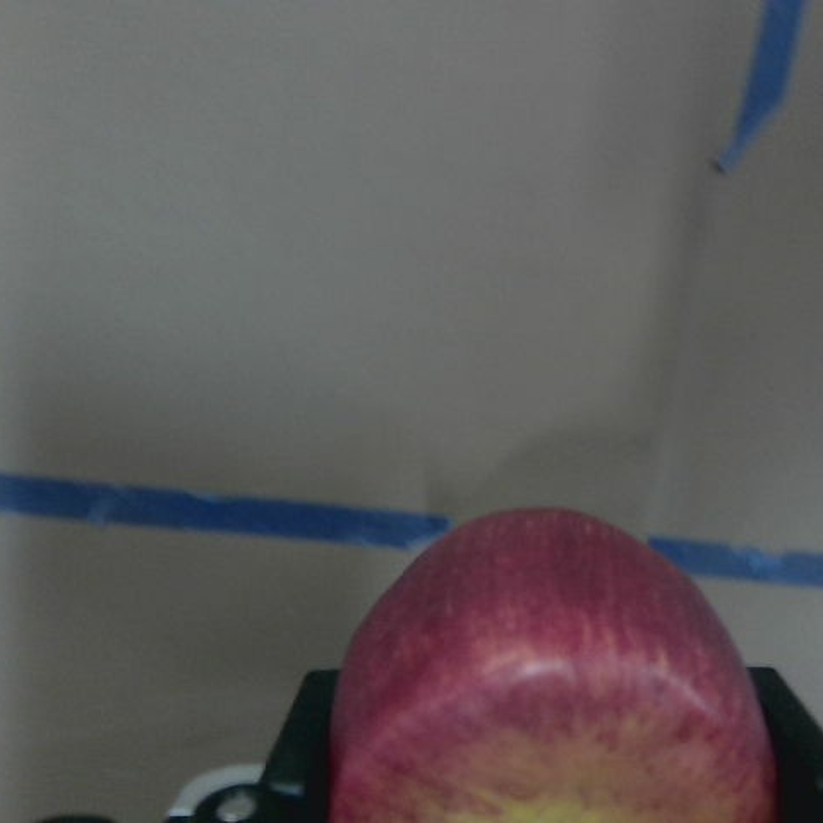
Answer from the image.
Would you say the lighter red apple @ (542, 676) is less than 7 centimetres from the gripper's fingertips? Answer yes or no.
Yes
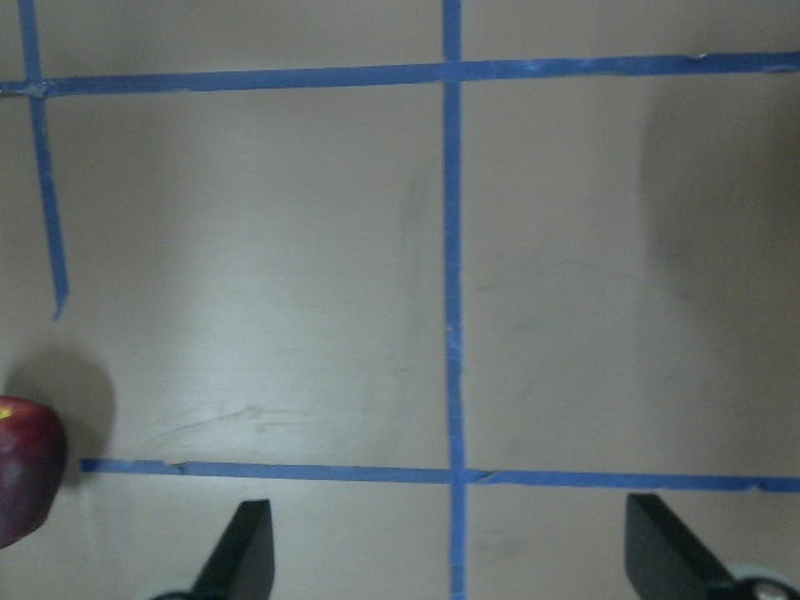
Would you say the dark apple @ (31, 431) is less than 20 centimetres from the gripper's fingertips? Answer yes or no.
No
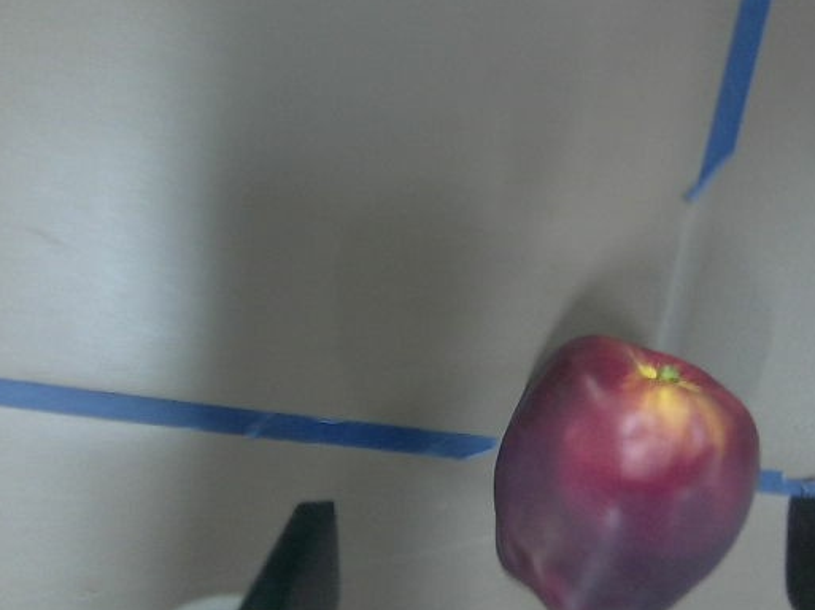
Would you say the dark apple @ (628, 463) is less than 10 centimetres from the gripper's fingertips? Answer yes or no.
Yes
